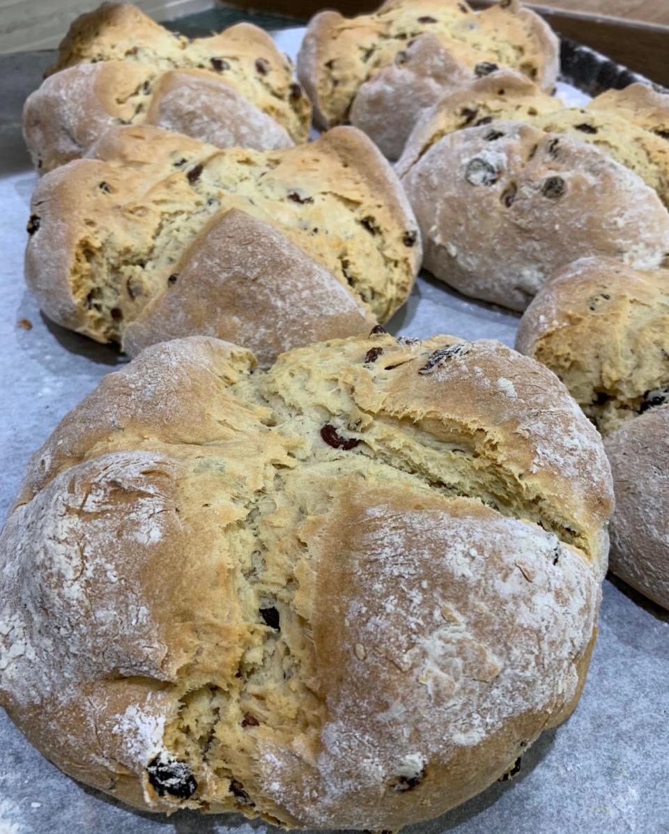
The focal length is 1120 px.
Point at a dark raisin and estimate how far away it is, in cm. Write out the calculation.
Position in the image: (444, 356)
Opposite edges: (418, 371), (467, 343)
Size in pixels = √((467 − 418)² + (371 − 343)²) = 56 px
Actual size ≈ 1.6 cm
Depth = focal length × actual size / size in pixels = 1120 × 1.6 / 56 = 32.0 cm
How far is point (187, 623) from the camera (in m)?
0.275
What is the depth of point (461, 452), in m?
0.303
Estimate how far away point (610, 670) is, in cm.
32.1
